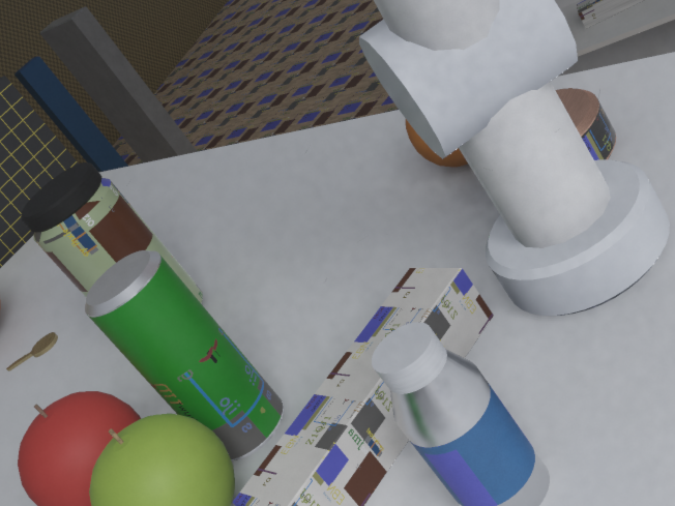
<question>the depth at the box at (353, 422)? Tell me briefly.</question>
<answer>531 mm from the camera.</answer>
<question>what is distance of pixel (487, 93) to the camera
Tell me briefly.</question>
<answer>501 mm.</answer>
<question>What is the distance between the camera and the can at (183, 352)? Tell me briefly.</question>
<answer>591 mm.</answer>
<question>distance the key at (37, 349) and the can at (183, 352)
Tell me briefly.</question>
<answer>406 mm</answer>
